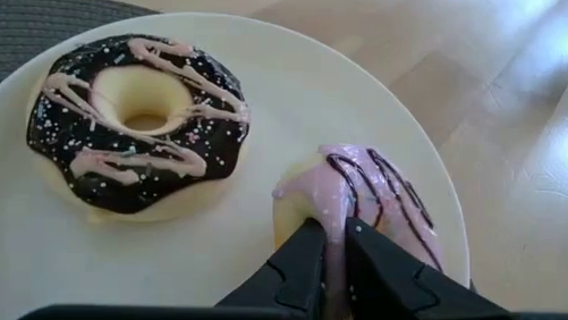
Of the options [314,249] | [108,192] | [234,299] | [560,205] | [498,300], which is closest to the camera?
[234,299]

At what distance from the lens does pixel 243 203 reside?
15.7cm

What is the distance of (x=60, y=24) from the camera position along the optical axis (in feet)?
0.608

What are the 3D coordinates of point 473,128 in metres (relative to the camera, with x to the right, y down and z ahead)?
(0.124, -0.020, 0.239)

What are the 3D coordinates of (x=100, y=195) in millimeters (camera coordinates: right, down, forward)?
(-60, 12, 119)

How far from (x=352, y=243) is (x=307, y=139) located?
4.13 inches

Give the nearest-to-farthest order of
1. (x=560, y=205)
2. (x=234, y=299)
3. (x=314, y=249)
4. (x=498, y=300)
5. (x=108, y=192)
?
(x=234, y=299) < (x=314, y=249) < (x=108, y=192) < (x=498, y=300) < (x=560, y=205)

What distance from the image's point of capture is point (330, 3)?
0.876 ft

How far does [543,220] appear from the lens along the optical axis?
213mm

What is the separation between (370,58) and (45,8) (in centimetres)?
18.8

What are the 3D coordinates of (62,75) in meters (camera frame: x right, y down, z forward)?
(-0.080, -0.030, 0.133)

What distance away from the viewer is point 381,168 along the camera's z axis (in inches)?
4.63

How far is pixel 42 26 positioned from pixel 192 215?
12.5cm

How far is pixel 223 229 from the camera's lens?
0.148 m

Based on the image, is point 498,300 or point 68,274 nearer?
point 68,274

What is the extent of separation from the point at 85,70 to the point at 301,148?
0.320ft

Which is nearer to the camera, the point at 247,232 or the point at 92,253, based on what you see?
the point at 92,253

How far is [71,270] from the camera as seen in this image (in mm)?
122

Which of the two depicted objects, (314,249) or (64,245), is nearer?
(314,249)

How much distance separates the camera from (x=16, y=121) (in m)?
0.127

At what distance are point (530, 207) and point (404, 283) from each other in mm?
197

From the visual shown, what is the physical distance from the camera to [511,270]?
0.611ft

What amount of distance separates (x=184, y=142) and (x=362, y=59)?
154mm
